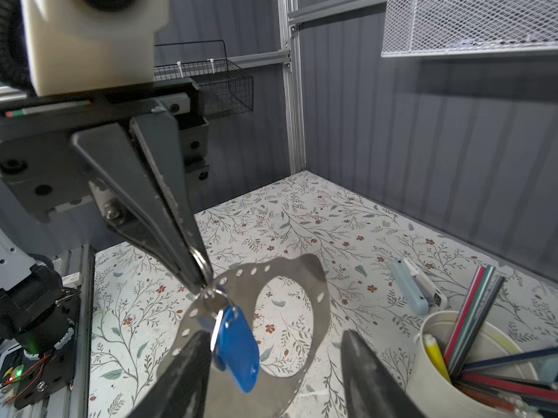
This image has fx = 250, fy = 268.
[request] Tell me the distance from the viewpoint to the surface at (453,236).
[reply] 562 mm
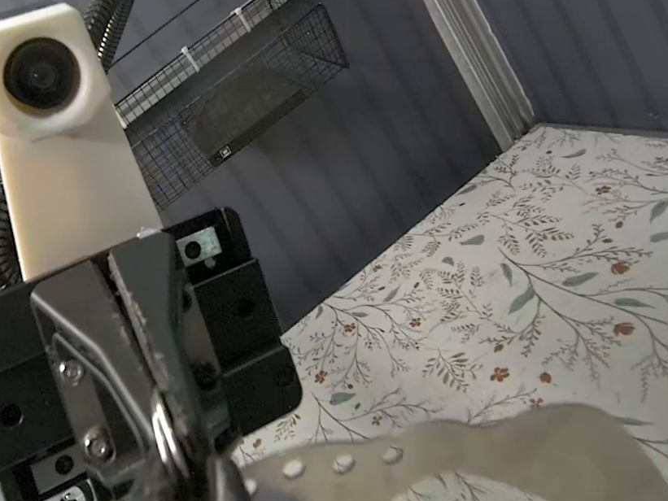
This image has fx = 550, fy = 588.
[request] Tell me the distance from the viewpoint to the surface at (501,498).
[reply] 495 mm
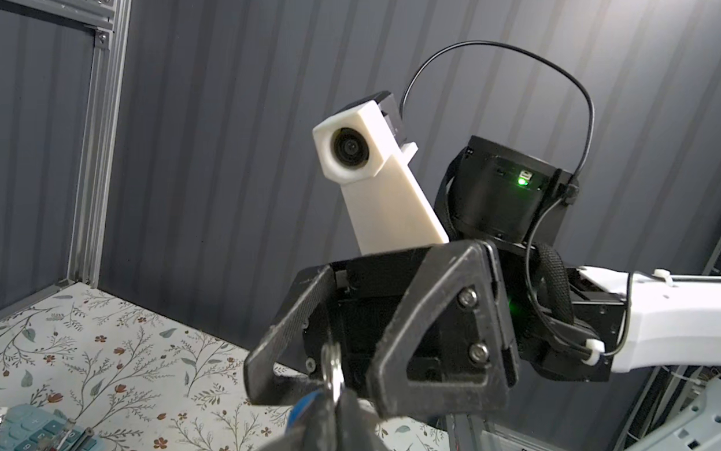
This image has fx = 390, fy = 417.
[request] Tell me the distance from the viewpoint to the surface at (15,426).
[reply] 426 mm
